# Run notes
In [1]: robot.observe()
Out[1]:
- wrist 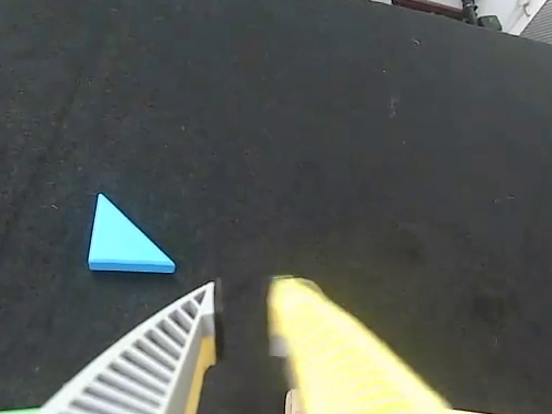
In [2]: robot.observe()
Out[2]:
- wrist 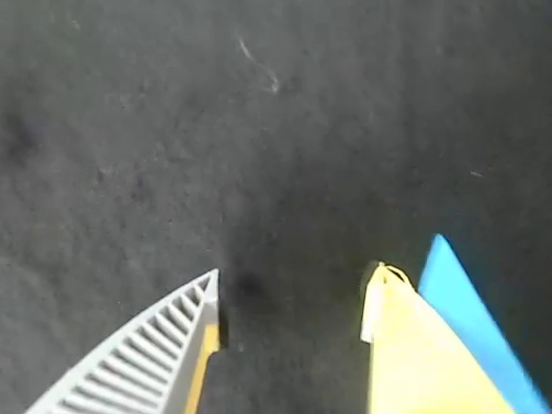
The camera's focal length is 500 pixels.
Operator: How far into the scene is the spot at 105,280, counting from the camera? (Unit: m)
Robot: 0.134 m
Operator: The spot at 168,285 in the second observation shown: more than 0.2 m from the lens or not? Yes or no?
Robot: no
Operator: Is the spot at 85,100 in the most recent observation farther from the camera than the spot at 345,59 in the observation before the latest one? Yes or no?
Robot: no
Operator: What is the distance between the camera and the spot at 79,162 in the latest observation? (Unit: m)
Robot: 0.129 m
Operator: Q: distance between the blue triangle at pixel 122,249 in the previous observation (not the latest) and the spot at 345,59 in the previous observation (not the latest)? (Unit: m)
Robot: 0.185 m
